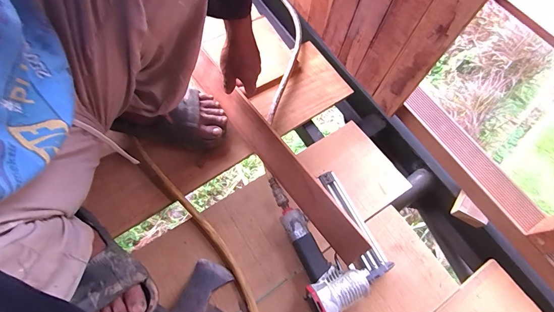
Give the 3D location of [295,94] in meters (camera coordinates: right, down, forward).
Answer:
(0.044, -0.147, 0.710)

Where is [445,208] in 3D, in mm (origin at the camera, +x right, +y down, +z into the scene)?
(434, 136, 771)

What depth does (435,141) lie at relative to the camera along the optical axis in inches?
24.60

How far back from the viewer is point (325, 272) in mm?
516

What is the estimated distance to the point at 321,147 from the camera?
0.659 meters

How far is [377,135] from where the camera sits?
802 millimetres

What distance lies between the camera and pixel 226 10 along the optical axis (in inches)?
16.56

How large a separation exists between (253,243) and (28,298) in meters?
0.415

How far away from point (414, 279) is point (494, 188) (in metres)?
0.237

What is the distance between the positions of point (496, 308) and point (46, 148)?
72.9 centimetres

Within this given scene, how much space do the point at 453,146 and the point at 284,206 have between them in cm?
36.8

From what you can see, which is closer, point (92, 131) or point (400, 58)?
point (92, 131)

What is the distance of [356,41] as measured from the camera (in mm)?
658

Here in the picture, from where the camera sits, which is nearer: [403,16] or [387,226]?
[403,16]

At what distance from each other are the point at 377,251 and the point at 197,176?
1.247 ft

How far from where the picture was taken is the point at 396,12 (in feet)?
1.764

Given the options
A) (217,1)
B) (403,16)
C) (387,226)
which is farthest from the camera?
(387,226)

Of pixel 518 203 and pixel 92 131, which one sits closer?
pixel 92 131

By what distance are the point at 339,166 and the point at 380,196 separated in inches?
4.03

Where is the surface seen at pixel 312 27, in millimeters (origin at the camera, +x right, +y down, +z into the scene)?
(92, -340, 788)

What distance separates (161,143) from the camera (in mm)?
614

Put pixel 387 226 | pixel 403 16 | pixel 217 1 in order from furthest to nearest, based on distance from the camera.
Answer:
pixel 387 226
pixel 403 16
pixel 217 1

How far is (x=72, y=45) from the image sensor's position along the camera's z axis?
0.341 meters
